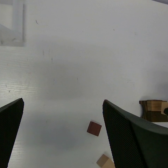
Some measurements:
Query: Is the fingertip distance to the tan cube at <105, 161> shorter than 5 inches?
Result: No
Query: How far in the gripper's pointing direction does the dark reddish cube at <94, 128> lie beyond the fingertips in inches?
Result: 2.2 inches
Query: What advance is still needed to bring the fingertips level with the tower at <153, 110> in inches?
Result: 4.1 inches
Query: From the jaws, how far left or right is the tower at <153, 110> in inches?
Result: 9.4 inches right
